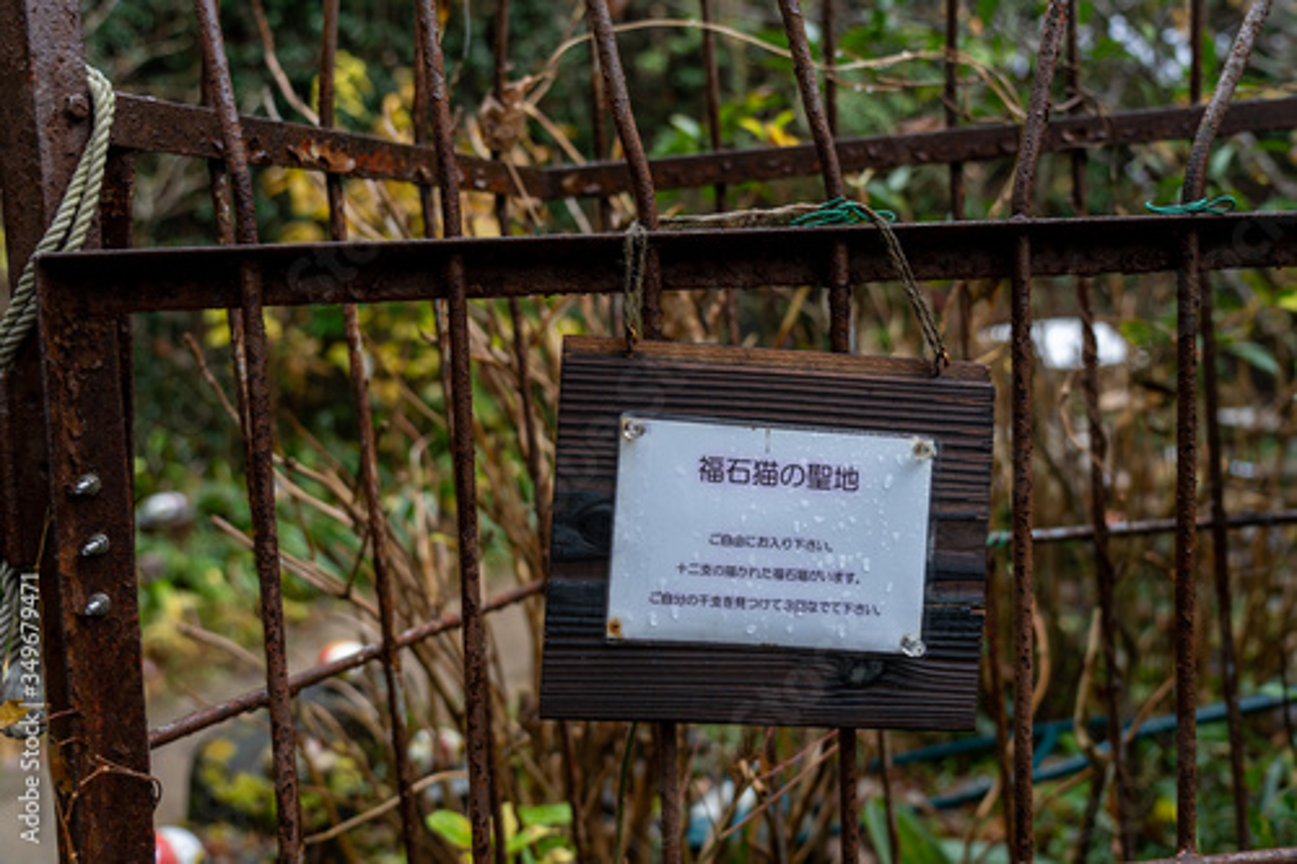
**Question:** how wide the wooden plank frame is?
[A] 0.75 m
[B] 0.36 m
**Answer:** B

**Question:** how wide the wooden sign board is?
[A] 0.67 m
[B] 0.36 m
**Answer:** B

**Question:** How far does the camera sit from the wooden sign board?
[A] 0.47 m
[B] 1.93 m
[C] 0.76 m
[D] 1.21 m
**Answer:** D

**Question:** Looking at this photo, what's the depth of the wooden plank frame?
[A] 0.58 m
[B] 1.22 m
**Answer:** B

